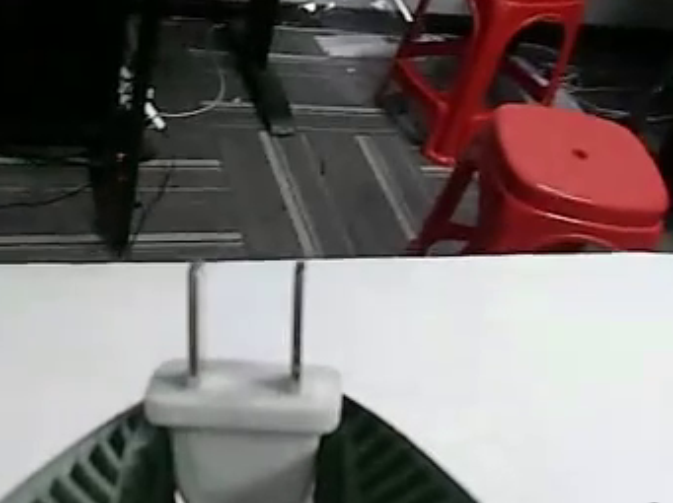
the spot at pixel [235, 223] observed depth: 1.79 m
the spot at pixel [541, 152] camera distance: 1.48 m
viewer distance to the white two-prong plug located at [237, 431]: 0.12 m
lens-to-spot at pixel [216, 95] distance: 2.15 m
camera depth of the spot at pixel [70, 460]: 0.10 m
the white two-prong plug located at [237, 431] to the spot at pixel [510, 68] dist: 2.31 m
